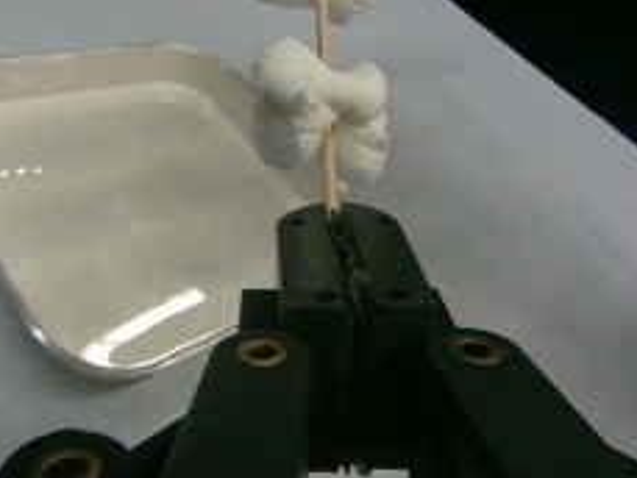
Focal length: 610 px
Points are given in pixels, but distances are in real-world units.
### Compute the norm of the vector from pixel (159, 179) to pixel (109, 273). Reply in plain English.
That's roughly 57 millimeters.

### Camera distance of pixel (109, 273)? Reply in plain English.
Looks like 213 millimeters.

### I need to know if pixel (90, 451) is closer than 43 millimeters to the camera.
No.

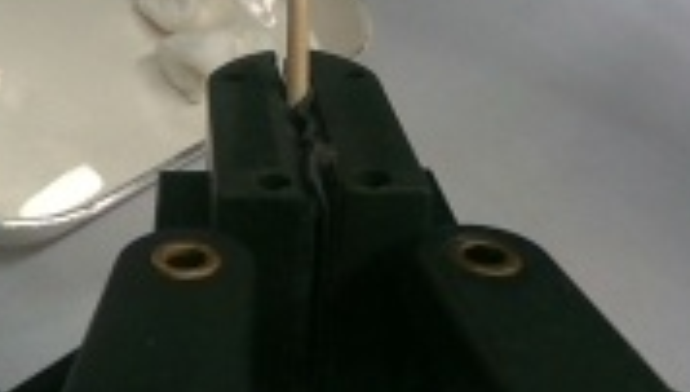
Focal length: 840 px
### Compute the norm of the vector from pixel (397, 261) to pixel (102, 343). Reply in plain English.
That's roughly 30 millimeters.

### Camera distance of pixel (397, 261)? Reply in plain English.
Looks like 82 millimeters.

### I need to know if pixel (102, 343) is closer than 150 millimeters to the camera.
Yes.

